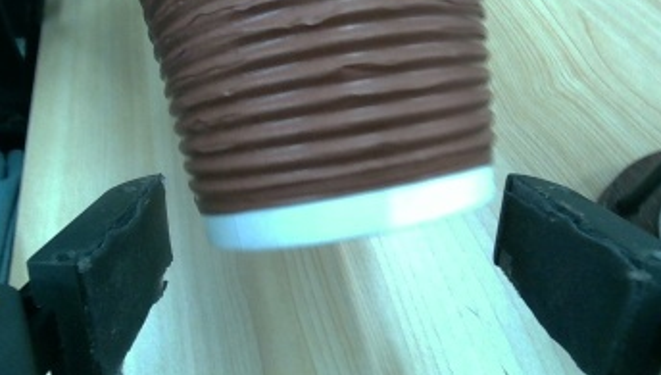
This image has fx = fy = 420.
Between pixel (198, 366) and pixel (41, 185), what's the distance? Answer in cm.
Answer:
14.4 cm
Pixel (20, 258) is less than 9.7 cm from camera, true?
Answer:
Nope
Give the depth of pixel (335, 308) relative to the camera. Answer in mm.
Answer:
183 mm
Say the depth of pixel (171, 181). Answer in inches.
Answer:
8.7 in
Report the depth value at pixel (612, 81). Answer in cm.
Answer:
23.6 cm
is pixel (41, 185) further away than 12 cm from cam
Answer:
Yep
